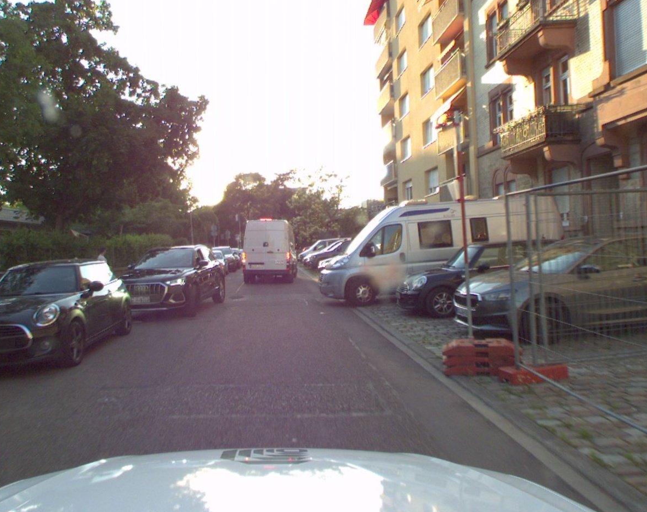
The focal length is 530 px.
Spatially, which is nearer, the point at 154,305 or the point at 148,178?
the point at 154,305

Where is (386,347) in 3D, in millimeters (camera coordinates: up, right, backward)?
(-1285, 835, -7747)

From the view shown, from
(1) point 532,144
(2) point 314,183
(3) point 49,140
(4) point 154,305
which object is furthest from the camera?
(2) point 314,183

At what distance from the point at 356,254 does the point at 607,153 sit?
8.19m

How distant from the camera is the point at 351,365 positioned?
21.9 ft

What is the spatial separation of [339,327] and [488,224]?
19.2 feet

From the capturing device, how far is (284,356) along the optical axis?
23.2ft

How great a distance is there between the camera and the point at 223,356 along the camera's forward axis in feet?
23.2

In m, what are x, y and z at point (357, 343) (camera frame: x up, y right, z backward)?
(-1.29, 0.46, -8.13)

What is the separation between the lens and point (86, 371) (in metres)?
6.24

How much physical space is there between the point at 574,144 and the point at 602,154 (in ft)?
2.52

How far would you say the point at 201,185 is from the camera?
76.3 m

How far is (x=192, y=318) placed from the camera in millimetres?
10774

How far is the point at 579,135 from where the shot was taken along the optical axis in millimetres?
16121

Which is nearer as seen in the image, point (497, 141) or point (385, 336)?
point (385, 336)

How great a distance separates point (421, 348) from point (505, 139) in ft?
42.7

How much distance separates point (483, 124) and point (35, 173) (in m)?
19.8

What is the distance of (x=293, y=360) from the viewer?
6.87m

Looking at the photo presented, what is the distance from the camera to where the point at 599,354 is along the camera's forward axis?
6254 mm

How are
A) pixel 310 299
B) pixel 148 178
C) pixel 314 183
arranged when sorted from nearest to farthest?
pixel 310 299
pixel 148 178
pixel 314 183

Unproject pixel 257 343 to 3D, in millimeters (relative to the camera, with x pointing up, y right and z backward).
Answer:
(-1298, -1025, -7912)

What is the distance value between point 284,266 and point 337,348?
13540 millimetres

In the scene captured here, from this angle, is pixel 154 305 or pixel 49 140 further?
pixel 49 140
